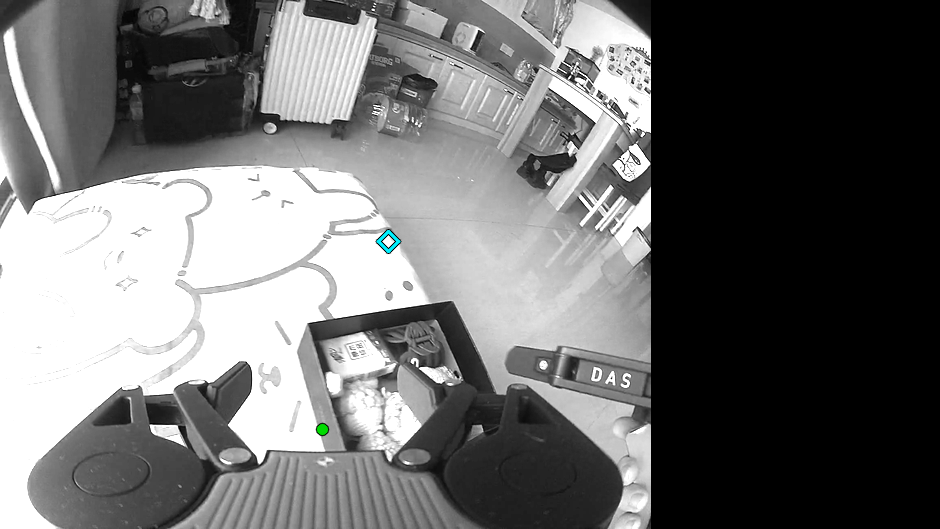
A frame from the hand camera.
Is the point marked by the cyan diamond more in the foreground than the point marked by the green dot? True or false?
false
